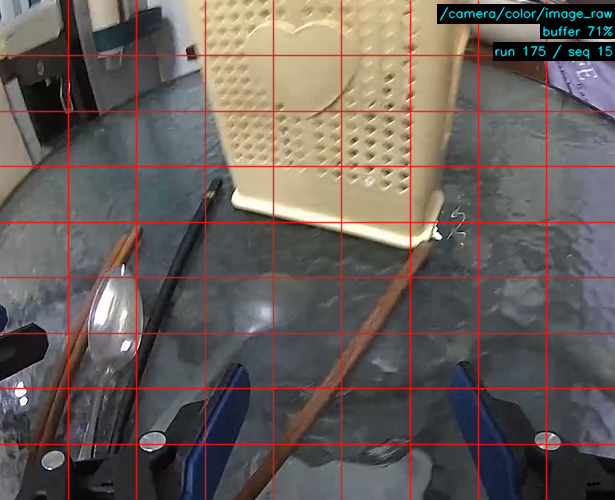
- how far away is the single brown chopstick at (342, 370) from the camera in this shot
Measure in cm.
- roughly 14.9 cm
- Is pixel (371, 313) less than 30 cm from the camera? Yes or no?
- yes
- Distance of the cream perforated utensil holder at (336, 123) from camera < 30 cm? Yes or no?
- yes
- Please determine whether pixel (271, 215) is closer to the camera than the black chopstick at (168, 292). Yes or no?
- no
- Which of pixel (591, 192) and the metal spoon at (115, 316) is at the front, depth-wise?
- the metal spoon at (115, 316)
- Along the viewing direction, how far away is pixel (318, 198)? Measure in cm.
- roughly 21.2 cm
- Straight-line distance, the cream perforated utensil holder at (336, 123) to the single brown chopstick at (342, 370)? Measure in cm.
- roughly 11.5 cm
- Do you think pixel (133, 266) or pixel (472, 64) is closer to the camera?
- pixel (133, 266)
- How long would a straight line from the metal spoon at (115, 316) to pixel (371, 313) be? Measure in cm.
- roughly 12.7 cm
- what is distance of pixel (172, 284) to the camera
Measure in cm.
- roughly 19.8 cm
